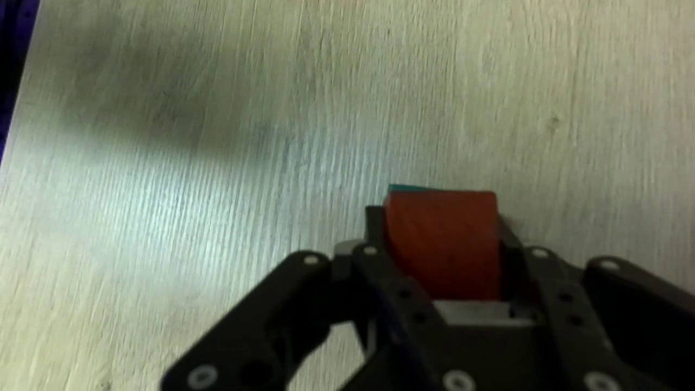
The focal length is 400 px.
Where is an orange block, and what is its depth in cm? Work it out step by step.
Location: (445, 245)
Endpoints: (389, 244), (499, 244)
Span in pixels = 499 − 389 = 110 px
True span ≈ 3.9 cm
Distance from the camera = focal length × true span ÷ span in pixels = 400 × 3.9 ÷ 110 = 14.2 cm
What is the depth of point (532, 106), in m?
0.24
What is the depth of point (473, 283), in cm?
14.2
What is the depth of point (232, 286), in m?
0.26
